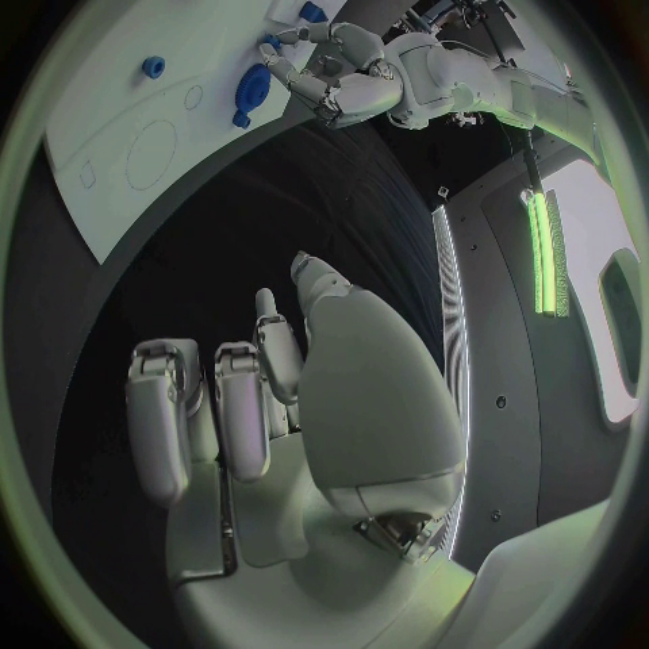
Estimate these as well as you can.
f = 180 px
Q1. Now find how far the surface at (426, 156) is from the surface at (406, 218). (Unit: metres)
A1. That's roughly 1.16 metres.

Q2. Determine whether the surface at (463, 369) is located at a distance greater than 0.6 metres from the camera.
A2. yep

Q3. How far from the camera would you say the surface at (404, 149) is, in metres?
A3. The depth is 1.87 metres.

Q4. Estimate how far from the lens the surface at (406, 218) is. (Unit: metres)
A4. Close to 1.60 metres.

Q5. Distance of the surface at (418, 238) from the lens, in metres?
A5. Close to 1.72 metres.

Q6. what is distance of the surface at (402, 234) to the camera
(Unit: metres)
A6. It's about 1.45 metres away.

